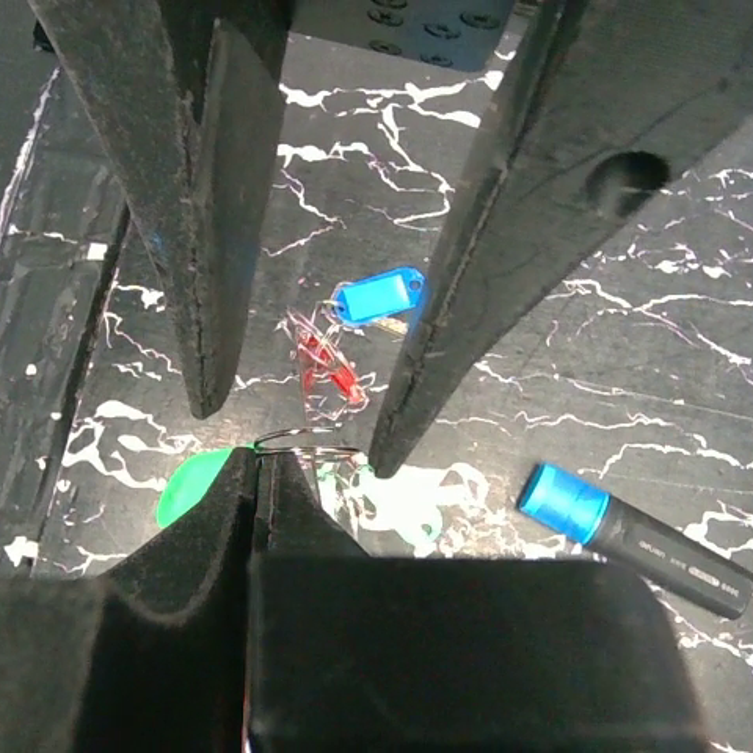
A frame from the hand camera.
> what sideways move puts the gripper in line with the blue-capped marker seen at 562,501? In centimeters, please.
Estimate: 13.0 centimeters right.
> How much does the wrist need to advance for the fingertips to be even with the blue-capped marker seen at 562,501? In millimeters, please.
About 74 millimeters along the axis.
